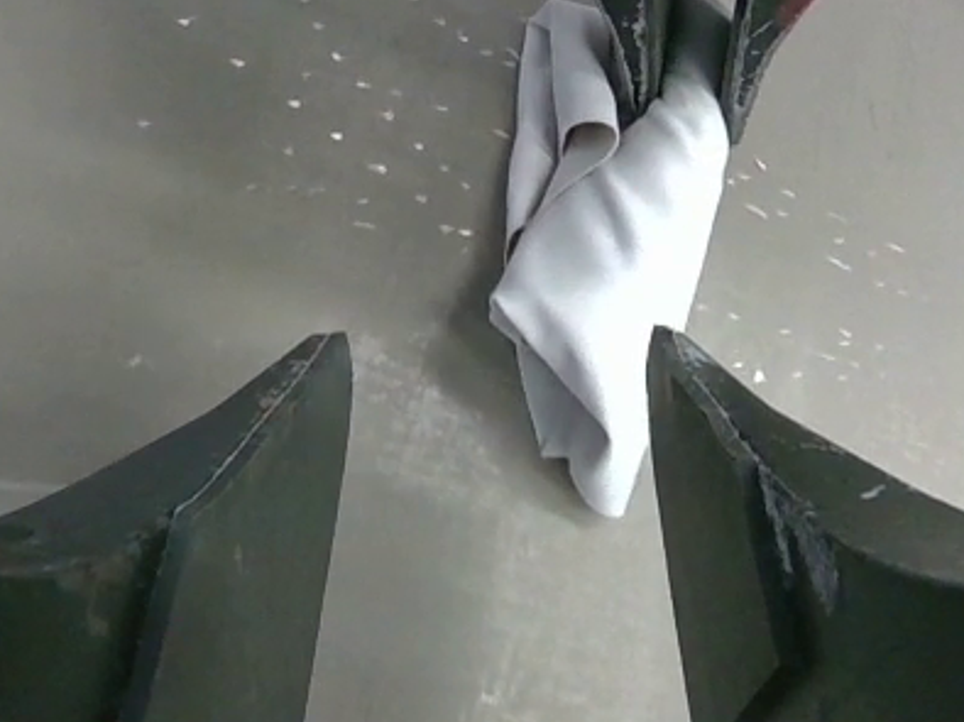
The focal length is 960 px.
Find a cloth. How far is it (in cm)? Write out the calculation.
Pixel: (610, 214)
Endpoints: (506, 248), (698, 272)
Size in the image = sqrt((698 - 506)**2 + (272 - 248)**2) = 193 px
True size ~ 4.1 cm
Depth = focal length * true size / size in the image = 960 * 4.1 / 193 = 20.4 cm
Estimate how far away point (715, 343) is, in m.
0.228
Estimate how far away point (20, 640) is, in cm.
5.0
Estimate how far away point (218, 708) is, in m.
0.081
